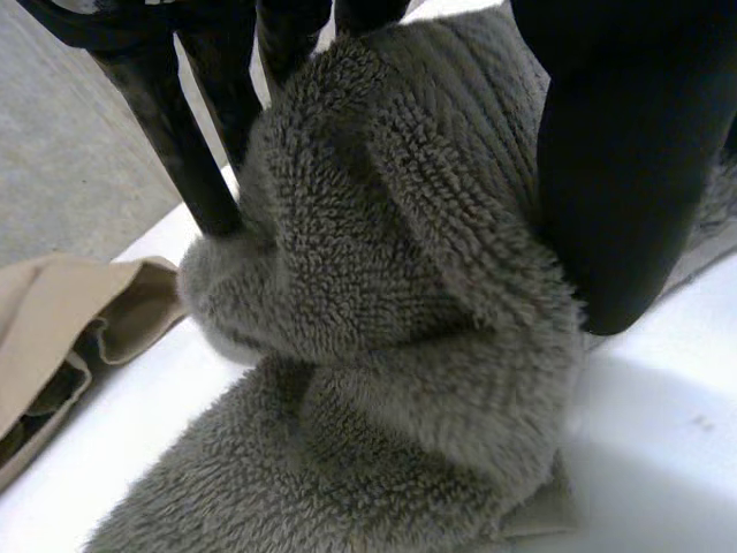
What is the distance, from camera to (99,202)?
0.541 metres

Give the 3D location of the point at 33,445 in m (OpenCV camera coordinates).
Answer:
(-0.184, 0.090, 0.245)

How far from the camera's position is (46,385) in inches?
10.12

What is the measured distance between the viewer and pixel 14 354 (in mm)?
268

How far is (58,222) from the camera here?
518 millimetres

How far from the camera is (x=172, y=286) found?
0.283 m

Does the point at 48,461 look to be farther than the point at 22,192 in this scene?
No

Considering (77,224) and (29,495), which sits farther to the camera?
(77,224)

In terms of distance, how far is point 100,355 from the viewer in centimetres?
27.2

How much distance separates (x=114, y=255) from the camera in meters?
0.559

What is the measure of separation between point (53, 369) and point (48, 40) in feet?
1.429

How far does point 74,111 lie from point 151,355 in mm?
396

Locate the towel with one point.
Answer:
[380,289]

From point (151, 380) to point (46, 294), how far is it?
4.97 inches

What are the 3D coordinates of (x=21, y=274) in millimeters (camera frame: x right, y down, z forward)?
(-296, -5, 381)

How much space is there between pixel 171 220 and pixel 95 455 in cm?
37.2

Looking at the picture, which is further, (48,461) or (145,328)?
(145,328)

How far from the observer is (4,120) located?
1.560 ft
